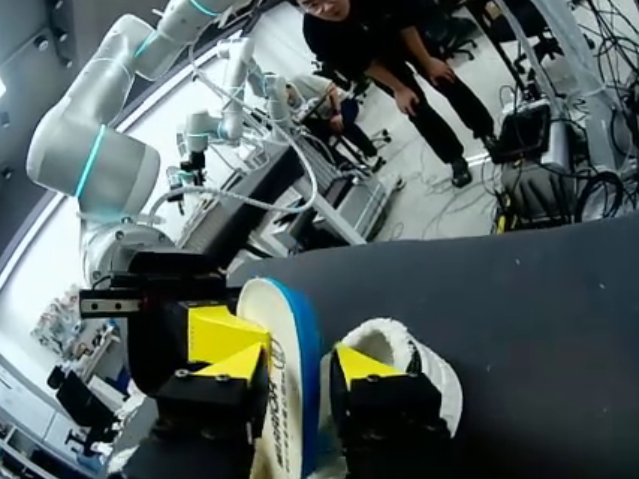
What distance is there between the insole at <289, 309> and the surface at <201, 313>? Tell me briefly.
Taking depth into account, the insole at <289, 309> and the surface at <201, 313> are 1.9 inches apart.

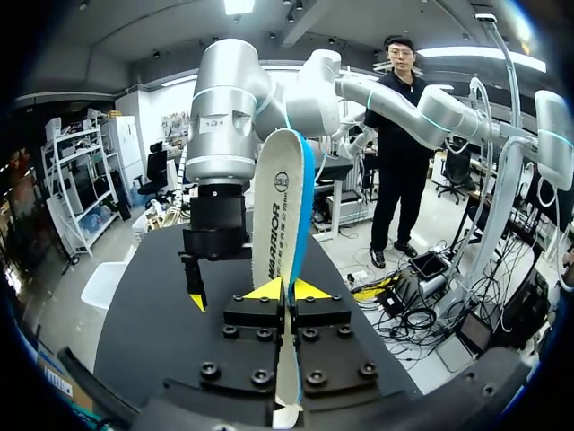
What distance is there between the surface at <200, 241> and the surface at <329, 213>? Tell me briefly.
Taking depth into account, the surface at <200, 241> and the surface at <329, 213> are 73.5 inches apart.

